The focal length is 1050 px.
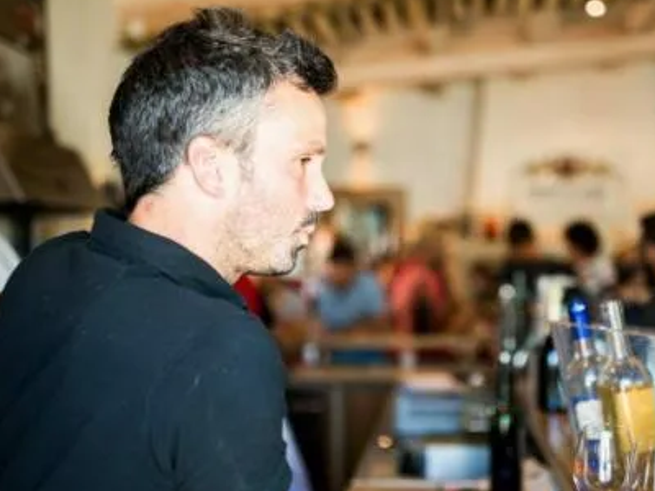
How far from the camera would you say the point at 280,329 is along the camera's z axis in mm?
6738

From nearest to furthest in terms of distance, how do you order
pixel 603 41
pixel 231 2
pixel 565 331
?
pixel 565 331, pixel 231 2, pixel 603 41

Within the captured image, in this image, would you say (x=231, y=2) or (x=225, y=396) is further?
(x=231, y=2)

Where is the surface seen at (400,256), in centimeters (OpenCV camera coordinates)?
(71, 10, 1019)

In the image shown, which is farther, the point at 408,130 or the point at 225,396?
the point at 408,130

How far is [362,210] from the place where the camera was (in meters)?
10.9

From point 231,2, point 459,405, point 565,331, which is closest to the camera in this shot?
point 565,331

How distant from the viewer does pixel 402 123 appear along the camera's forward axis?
1112cm

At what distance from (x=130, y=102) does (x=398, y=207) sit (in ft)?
31.6

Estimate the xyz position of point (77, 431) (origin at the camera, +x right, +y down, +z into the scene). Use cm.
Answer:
(-29, 22, 125)

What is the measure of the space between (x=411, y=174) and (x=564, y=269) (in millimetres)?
5516

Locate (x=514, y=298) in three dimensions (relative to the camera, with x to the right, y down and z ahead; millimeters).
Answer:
(731, 207, 4059)

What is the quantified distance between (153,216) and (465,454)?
1.57 m

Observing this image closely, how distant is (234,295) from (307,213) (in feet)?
0.50

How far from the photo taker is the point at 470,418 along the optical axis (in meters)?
3.23

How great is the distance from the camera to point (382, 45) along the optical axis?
9.54 m

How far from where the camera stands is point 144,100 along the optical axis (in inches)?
54.8

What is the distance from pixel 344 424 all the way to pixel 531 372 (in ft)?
5.54

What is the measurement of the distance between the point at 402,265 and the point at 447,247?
243cm

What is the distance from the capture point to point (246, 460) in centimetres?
121

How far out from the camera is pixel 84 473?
126 cm

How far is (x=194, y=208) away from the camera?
54.4 inches

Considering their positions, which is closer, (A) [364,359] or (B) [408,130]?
(A) [364,359]
